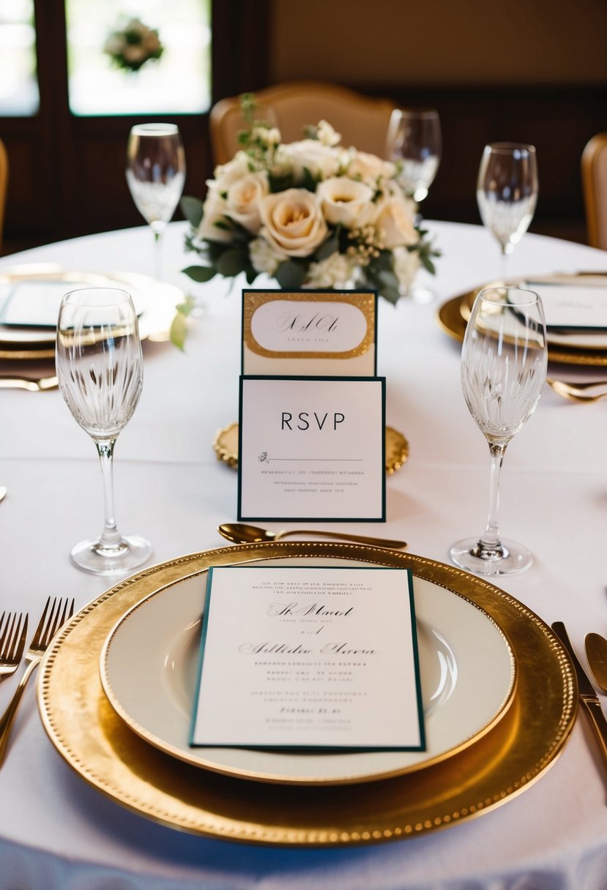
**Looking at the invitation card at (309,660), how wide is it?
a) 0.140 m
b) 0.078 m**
a) 0.140 m

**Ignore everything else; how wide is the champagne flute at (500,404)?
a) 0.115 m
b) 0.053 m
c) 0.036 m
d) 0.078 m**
b) 0.053 m

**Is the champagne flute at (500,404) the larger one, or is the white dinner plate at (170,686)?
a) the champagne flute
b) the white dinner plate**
b) the white dinner plate

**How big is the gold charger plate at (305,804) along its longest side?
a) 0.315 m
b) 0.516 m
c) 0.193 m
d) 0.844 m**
a) 0.315 m

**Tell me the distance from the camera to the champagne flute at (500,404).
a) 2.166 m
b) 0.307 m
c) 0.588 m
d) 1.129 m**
d) 1.129 m

